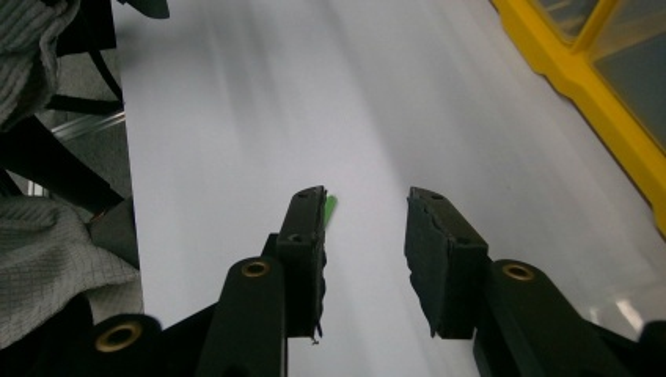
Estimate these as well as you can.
The real-world distance between the spot at (x=545, y=168) and the spot at (x=424, y=236) is approximately 170 millimetres.
In this image, the depth of the spot at (x=330, y=146) is roughly 251 millimetres.
Relative to the camera, the spot at (x=545, y=168) sits at a depth of 212 millimetres.
The distance between the camera and the spot at (x=286, y=173) comes out to 251 millimetres.
